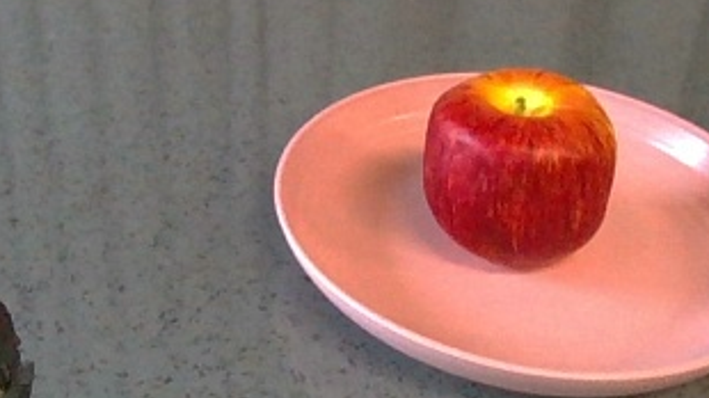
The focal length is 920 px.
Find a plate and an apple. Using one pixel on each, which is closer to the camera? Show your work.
Plate: pixel (694, 271), depth ≈ 33.5 cm
Apple: pixel (520, 154), depth ≈ 30.3 cm
Compare the depths: 30.3 < 33.5
Closer: apple
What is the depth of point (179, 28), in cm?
54.5
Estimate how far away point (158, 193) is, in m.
0.390
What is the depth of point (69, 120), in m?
0.446
